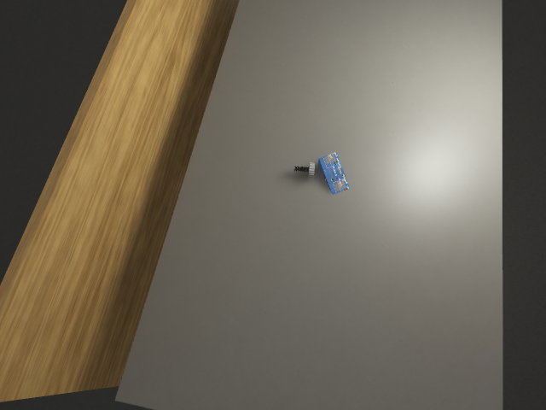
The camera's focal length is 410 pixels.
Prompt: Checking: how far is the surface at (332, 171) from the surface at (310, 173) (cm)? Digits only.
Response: 5.8

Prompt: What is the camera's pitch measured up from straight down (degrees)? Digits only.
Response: 21

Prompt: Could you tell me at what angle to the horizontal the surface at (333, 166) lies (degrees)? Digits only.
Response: 21

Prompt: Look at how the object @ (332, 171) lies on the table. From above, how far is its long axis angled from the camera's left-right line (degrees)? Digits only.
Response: 68

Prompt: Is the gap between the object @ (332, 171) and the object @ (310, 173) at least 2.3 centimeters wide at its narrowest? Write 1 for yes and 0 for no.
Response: 0

